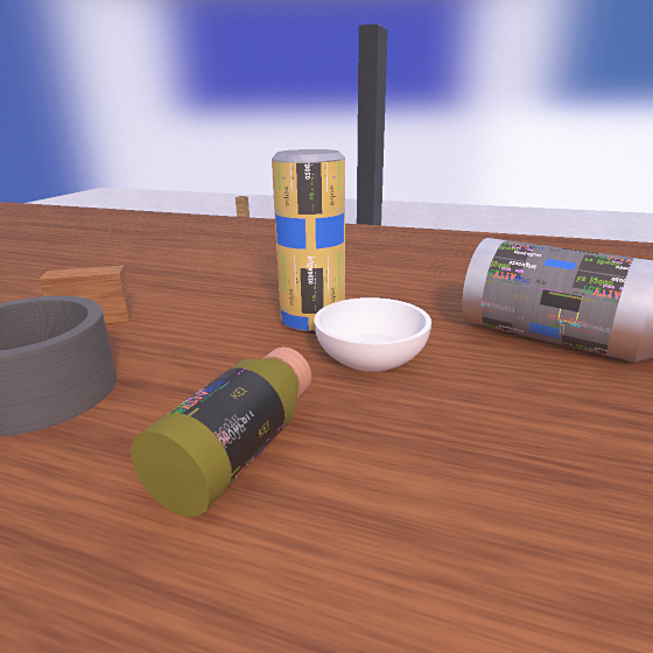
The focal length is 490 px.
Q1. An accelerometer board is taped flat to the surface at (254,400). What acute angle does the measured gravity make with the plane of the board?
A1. 46°

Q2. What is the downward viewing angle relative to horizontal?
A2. 24°

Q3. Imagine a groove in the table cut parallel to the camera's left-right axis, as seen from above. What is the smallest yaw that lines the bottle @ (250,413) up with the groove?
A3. 63°

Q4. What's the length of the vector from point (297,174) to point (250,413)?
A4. 180 millimetres

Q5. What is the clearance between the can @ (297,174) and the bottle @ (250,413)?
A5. 88 millimetres

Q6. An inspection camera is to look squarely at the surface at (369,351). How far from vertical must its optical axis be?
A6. 82°

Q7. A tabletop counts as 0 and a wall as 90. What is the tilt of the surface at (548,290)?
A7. 67°

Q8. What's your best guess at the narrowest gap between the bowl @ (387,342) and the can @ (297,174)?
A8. 9 millimetres

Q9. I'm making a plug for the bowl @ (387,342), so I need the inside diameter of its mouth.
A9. 73 millimetres

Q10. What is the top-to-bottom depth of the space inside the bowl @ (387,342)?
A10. 24 millimetres

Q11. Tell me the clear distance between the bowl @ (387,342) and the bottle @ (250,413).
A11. 36 millimetres

